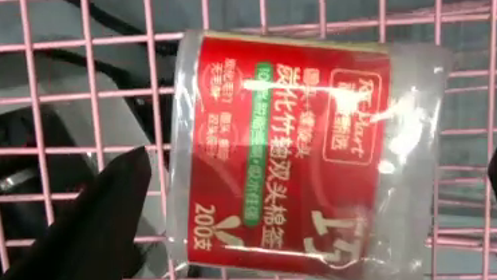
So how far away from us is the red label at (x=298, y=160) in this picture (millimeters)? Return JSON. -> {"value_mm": 141}
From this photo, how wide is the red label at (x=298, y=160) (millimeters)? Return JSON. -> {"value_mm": 59}
